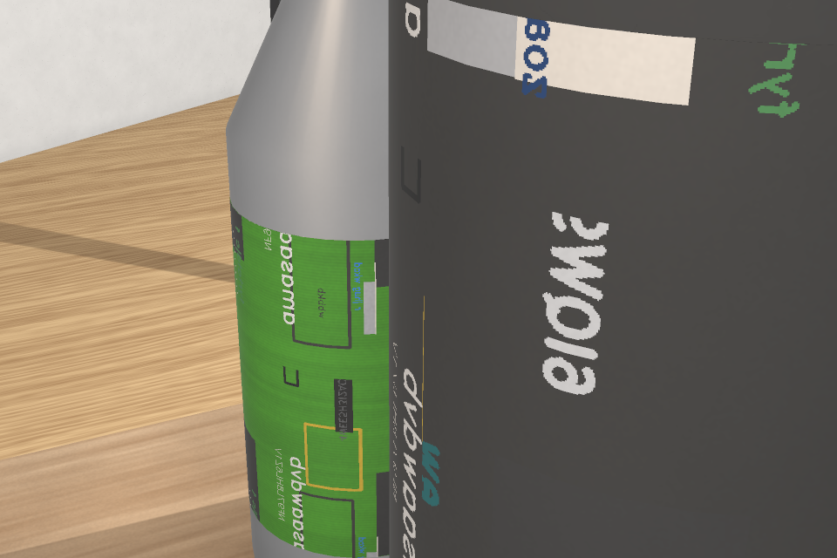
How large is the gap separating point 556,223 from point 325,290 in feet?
0.374

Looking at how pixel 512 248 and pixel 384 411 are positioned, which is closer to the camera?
pixel 512 248

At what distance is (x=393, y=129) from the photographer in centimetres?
14.2

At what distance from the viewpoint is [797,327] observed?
0.113 metres

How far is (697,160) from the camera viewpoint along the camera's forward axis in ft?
0.355

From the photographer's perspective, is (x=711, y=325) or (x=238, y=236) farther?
(x=238, y=236)

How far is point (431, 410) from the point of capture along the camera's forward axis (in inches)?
5.63

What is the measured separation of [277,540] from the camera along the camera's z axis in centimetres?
26.0

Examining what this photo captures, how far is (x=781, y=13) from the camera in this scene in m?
0.101

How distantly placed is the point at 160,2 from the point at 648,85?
3.706 m

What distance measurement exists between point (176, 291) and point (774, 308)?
8.006ft

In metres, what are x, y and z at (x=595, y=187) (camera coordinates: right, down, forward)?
(0.018, -0.009, 0.114)

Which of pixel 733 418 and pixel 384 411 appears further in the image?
pixel 384 411

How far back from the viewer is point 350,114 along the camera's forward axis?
0.215 m

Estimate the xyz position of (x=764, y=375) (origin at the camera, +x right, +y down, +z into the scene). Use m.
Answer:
(0.036, 0.010, 0.116)

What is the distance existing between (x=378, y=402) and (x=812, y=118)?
14.6cm

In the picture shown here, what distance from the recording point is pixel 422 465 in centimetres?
14.8

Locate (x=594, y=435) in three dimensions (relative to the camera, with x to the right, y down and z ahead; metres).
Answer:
(0.020, 0.017, 0.125)

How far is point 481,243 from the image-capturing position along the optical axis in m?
0.126

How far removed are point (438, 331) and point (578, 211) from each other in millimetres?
29

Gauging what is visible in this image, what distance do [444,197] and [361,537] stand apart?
140 millimetres
